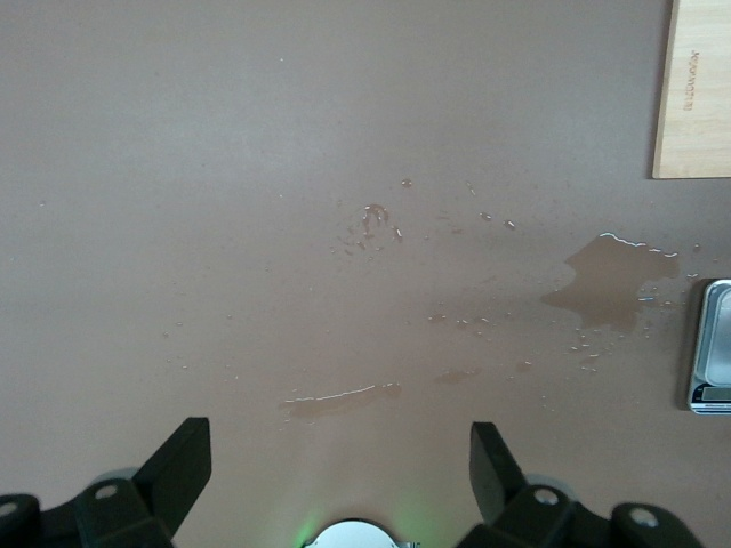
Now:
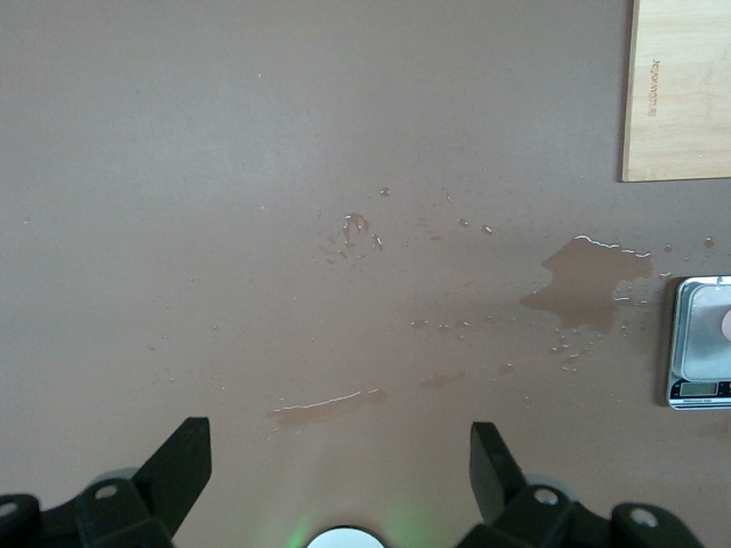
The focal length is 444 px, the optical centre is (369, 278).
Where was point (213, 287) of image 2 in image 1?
[228, 275]
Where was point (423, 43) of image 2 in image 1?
[451, 30]
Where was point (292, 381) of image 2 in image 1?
[306, 373]
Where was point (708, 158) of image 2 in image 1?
out of view
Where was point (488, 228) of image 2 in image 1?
[511, 223]
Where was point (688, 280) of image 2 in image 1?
[716, 282]
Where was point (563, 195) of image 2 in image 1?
[590, 191]
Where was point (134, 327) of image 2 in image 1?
[148, 313]
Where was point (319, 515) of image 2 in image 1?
[329, 507]
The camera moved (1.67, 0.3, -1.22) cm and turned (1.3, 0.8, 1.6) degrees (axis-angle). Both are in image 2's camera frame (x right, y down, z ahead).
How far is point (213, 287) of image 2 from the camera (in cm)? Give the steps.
Match in image 1: (228, 275)
Lens distortion: small
With the camera's turn undone = (228, 275) rotated by (-1.3, -0.8, -1.6) degrees = (221, 289)
Parallax in x = 221 − 213 = 8 px, too small to triangulate
Estimated depth ≈ 65.1 cm
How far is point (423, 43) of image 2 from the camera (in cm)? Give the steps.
Match in image 1: (451, 30)
Lens distortion: small
With the camera's turn undone = (451, 30) rotated by (-1.3, -0.8, -1.6) degrees = (437, 42)
Parallax in x = 437 − 423 = 14 px
Pixels from centre = 437 − 369 = 68 px
Depth = (focal length × move right − pixels from centre × move ahead) ÷ parallax = (444 × 1.67 − 68 × (-1.22)) ÷ 14 = (741.48 − (-82.96)) ÷ 14 = 824.44 ÷ 14 = 58.9 cm
